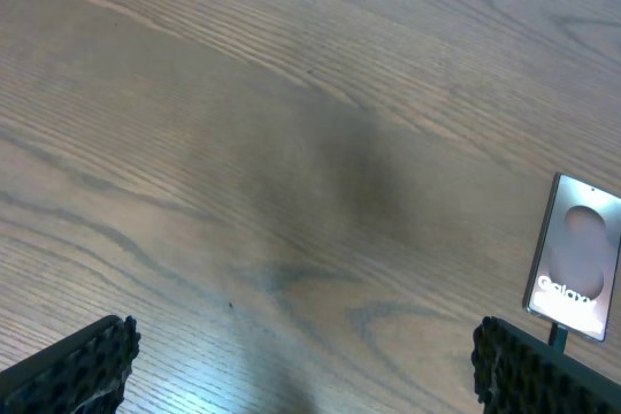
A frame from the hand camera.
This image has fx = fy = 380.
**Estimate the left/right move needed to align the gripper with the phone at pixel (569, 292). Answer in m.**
Should be 0.266 meters to the right.

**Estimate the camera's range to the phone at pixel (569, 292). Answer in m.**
It's about 0.372 meters away.

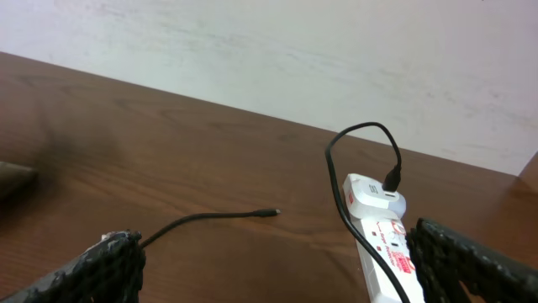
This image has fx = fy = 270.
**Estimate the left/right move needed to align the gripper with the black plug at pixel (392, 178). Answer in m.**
Should be 0.161 meters to the right.

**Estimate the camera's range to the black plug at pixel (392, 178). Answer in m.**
It's about 0.349 meters away.

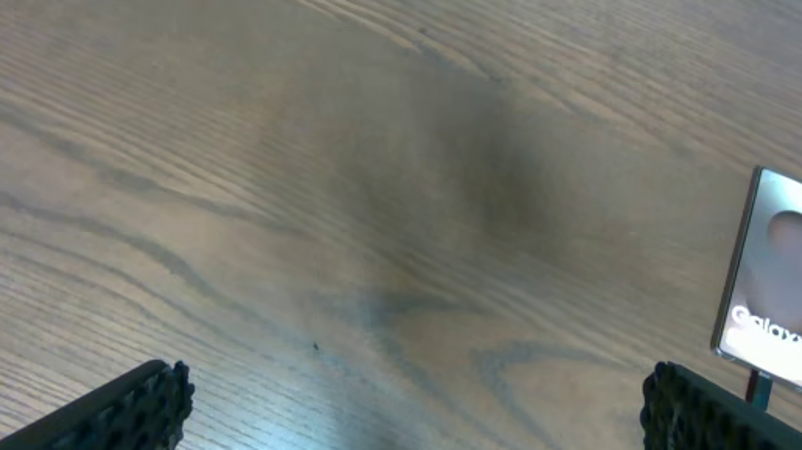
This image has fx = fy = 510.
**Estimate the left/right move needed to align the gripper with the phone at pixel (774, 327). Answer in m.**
Should be 0.266 meters to the right.

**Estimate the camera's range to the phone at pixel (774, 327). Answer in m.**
It's about 0.372 meters away.

